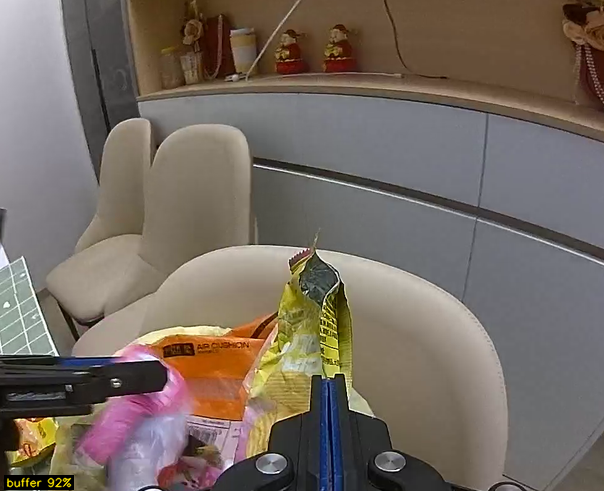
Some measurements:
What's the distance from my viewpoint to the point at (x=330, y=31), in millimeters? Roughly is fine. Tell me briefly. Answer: 939 mm or so.
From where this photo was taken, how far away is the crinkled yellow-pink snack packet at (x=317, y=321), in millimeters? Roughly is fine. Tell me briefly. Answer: Close to 145 mm.
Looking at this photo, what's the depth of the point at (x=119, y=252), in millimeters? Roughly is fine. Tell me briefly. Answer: It's roughly 1341 mm from the lens.
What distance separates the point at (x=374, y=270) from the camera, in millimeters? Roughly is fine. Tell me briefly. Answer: Roughly 311 mm.
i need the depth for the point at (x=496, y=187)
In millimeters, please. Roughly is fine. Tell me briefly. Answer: Its depth is about 600 mm.
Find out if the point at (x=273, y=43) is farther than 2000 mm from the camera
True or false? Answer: False.
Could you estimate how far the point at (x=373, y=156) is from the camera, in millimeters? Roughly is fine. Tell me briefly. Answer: That's 753 mm.
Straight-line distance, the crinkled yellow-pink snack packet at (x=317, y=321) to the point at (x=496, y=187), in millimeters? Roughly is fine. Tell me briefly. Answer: Close to 578 mm.
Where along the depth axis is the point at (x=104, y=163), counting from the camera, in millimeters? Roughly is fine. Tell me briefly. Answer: About 1359 mm from the camera.
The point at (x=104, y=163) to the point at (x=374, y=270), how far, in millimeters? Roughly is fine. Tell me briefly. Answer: Roughly 1394 mm in a straight line.
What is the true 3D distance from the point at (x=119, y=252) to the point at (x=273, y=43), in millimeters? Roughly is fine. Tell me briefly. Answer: Best guess: 927 mm.
